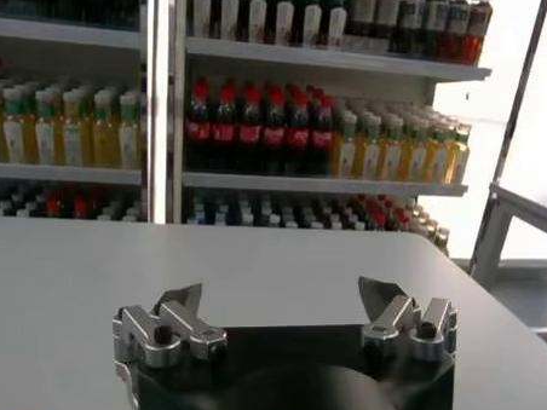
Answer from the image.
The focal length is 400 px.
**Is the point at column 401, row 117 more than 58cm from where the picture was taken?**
Yes

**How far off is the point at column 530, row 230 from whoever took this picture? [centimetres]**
About 217.6cm from the camera.

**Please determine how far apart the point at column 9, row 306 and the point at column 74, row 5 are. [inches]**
About 35.4in, straight-line.

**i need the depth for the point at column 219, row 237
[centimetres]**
I'd estimate 59.0cm.

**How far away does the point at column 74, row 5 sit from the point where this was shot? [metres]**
Maybe 1.012m.

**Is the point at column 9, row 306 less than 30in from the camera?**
Yes

